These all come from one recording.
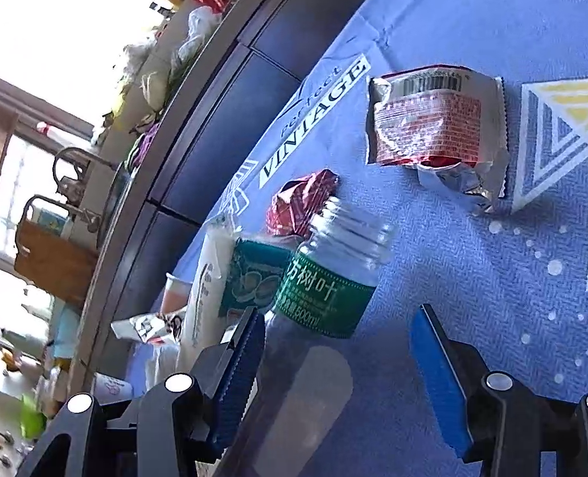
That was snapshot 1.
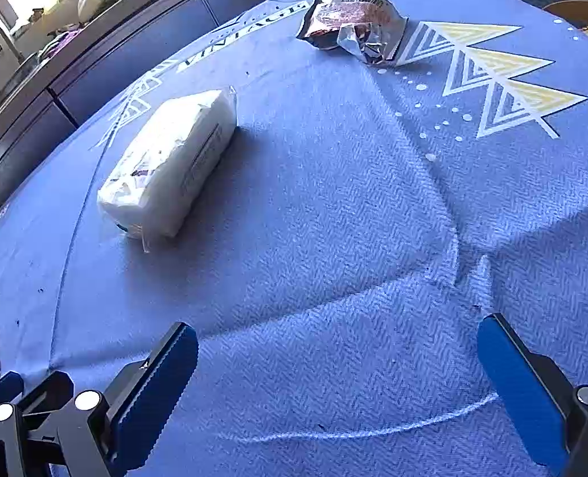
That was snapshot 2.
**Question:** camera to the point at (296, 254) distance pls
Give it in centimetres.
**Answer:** 15.5

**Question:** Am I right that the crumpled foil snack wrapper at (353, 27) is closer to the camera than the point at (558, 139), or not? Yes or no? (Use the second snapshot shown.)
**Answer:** No.

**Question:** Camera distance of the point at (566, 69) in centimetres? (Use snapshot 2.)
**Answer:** 13.7

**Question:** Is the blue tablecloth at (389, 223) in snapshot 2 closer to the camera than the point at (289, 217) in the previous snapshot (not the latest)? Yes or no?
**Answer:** Yes.

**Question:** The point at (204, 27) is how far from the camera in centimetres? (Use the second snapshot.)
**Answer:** 66.4

